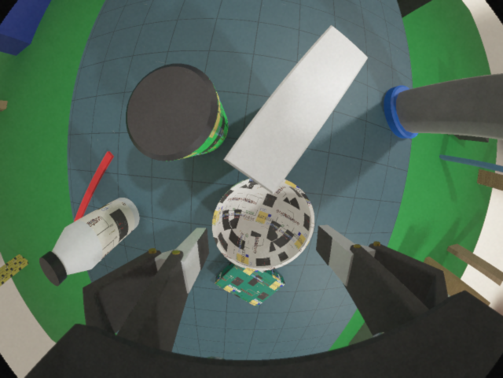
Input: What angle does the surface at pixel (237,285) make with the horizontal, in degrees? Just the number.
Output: 0
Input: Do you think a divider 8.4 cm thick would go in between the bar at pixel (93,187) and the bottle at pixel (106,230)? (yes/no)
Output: No.
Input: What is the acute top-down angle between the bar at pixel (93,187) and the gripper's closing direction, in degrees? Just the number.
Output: 44
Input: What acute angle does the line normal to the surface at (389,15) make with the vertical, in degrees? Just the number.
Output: 0
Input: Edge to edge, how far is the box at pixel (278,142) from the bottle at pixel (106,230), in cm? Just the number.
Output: 16.3
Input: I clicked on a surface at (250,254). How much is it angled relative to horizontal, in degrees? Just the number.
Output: 70
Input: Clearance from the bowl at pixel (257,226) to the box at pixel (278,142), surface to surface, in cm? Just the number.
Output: 1.3
